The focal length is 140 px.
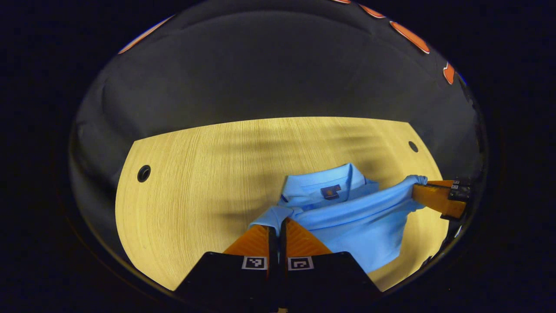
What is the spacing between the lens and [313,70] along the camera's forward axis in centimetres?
19.3

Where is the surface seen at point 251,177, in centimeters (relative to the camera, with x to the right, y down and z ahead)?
(-5.3, 4.0, 27.2)

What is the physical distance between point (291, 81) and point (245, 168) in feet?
0.71

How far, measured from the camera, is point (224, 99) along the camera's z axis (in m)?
0.25

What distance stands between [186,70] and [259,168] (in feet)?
0.89

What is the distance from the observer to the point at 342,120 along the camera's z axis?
36.4 cm

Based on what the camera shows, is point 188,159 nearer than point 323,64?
No

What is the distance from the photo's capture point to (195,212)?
21.7 centimetres

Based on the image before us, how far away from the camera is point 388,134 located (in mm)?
339

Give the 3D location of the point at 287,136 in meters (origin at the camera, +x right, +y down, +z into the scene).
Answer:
(0.022, -0.065, 0.334)

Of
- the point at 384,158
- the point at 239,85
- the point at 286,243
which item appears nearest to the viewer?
the point at 286,243

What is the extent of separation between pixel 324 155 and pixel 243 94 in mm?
229

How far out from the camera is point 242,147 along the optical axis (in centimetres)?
31.7

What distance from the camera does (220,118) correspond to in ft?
1.00

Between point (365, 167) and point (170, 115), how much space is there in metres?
0.50

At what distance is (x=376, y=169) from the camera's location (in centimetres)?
27.6

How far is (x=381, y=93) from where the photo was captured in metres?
0.23

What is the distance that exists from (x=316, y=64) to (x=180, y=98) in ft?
0.93

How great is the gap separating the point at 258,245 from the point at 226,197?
7.08 inches

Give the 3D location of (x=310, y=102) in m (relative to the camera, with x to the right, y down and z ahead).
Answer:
(0.070, -0.141, 0.273)

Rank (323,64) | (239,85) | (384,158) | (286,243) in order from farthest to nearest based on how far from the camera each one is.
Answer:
(384,158) → (239,85) → (323,64) → (286,243)

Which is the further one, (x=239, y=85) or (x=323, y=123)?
(x=323, y=123)

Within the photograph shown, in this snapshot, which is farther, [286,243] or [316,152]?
[316,152]
